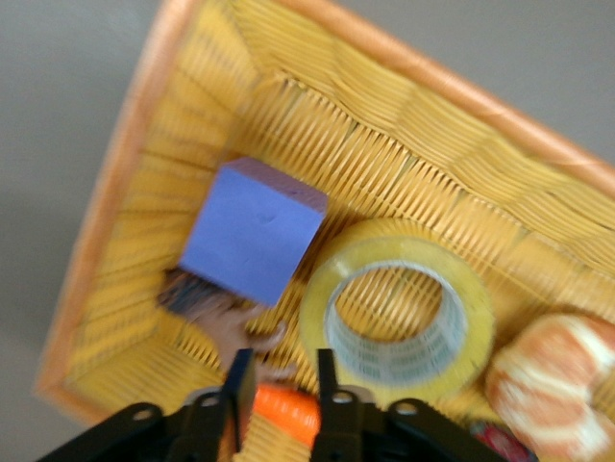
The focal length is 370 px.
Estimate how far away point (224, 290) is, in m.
0.25
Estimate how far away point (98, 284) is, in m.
0.22
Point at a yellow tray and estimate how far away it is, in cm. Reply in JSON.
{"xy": [295, 86], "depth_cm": 22.9}
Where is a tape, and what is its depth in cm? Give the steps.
Location: (428, 365)
Edges: (316, 270), (487, 360)
Span in pixels = sqrt((487 - 316)^2 + (360 - 270)^2) = 193 px
Real span ≈ 11.1 cm
Depth = focal length * real span / span in pixels = 370 * 11.1 / 193 = 21.3 cm
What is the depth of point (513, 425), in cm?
23.2
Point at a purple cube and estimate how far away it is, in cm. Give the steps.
Location: (259, 220)
Edges: (204, 207), (303, 254)
Span in pixels = sqrt((303 - 204)^2 + (254 - 207)^2) = 110 px
Real span ≈ 5.8 cm
Depth = focal length * real span / span in pixels = 370 * 5.8 / 110 = 19.5 cm
